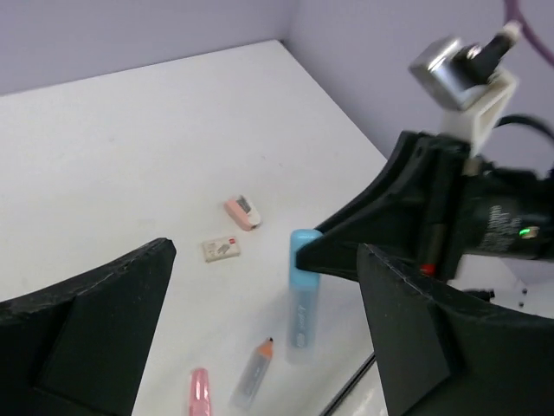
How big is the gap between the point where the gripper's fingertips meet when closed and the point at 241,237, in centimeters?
43.3

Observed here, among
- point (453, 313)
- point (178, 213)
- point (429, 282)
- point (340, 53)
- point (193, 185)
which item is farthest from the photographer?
point (340, 53)

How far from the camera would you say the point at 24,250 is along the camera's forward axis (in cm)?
45.4

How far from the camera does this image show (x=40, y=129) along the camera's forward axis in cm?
54.5

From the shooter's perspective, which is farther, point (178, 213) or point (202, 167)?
point (202, 167)

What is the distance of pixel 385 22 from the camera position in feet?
2.389

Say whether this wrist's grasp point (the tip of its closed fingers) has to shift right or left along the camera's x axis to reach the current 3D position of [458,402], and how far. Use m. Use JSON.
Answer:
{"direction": "right", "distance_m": 0.044}

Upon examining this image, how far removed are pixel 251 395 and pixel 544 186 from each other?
1.378ft

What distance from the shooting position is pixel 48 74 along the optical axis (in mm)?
576

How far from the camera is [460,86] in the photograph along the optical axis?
201 millimetres

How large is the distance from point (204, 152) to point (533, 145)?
62.0 cm

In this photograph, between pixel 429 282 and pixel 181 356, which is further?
pixel 181 356

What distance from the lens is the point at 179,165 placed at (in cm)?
60.5

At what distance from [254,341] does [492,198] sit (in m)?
0.393

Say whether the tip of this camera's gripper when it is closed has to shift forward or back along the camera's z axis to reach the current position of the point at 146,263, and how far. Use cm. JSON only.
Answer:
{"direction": "back", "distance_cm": 2.7}

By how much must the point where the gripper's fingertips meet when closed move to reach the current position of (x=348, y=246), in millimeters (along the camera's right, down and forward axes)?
(55, 8, 86)

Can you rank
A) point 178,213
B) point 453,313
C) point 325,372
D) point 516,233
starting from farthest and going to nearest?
point 178,213, point 325,372, point 516,233, point 453,313

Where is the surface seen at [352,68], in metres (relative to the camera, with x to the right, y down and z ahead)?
(0.186, -0.349, 0.831)

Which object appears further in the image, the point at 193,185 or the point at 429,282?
the point at 193,185

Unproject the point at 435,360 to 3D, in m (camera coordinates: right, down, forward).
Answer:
(0.036, 0.034, 0.076)

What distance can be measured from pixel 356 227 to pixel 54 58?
602mm

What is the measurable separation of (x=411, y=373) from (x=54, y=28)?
66.5cm

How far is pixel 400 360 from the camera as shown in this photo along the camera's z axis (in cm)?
9.7

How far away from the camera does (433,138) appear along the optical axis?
0.680 feet

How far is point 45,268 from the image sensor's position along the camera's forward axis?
45.2 centimetres

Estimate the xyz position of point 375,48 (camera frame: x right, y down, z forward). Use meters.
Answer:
(0.224, -0.369, 0.770)

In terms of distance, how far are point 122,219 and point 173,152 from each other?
0.160m
